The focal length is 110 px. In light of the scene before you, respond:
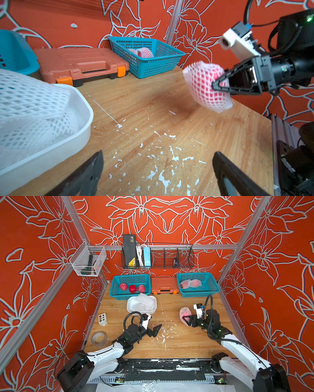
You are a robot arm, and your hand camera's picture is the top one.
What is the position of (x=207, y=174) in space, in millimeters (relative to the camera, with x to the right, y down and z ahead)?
(107, 166, 244)

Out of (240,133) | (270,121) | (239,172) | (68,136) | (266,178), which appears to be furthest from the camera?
(270,121)

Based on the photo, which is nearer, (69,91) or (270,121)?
(69,91)

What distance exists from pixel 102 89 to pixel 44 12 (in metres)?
0.29

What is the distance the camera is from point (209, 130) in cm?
35.3

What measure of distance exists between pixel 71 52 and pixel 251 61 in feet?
1.80

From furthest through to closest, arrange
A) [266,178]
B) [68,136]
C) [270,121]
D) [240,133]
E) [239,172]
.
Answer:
1. [270,121]
2. [240,133]
3. [266,178]
4. [68,136]
5. [239,172]

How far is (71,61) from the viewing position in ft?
1.18

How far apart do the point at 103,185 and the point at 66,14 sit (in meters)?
0.52

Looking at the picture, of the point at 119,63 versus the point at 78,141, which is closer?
the point at 78,141

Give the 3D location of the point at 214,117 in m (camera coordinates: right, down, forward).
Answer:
(0.205, 0.079, 0.410)

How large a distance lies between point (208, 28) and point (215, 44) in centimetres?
9.9

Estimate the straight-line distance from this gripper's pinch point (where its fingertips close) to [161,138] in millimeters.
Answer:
199

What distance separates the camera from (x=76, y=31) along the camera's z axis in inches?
17.18

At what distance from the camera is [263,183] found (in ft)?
0.85

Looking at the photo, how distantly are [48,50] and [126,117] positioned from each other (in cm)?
36.3

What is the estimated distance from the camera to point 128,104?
0.36 metres

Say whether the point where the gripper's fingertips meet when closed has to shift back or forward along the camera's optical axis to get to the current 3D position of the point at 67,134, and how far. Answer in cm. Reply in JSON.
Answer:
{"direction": "forward", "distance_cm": 8.7}

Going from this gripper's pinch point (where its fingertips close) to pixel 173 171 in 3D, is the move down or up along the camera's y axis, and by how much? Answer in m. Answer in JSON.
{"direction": "down", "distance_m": 0.101}

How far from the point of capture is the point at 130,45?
61.4 centimetres

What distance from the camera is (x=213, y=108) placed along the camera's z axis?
0.26m

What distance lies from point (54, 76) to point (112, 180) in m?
0.30

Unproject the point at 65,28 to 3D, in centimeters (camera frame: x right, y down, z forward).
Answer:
(-34.8, -23.0, 40.9)

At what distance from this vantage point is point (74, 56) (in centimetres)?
38.9

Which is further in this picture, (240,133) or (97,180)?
(240,133)

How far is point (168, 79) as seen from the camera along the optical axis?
0.56 m

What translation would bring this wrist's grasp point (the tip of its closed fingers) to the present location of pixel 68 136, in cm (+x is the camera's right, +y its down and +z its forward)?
(-15.1, 1.5, 8.9)
